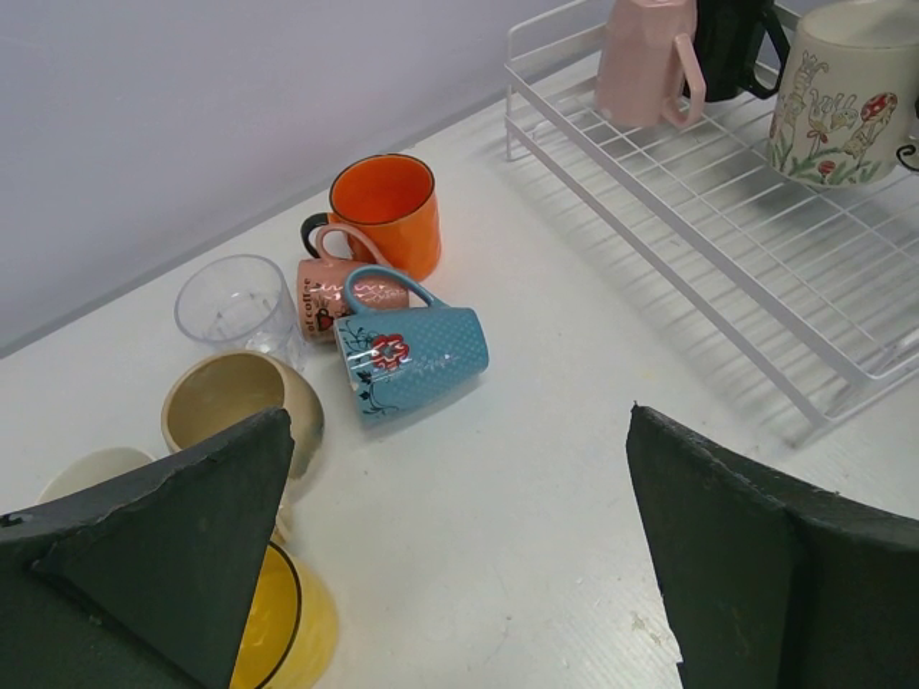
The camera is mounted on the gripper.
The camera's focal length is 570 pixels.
- the blue mug seen at (407, 355) real width (cm): 10
- the small pink mug seen at (646, 61) depth from viewpoint (cm): 49
- closer one (the pale mug seen at (843, 118), the yellow mug seen at (302, 646)): yellow mug
- the blue mug seen at (407, 355)–the small pink mug seen at (646, 61) distance (cm): 34
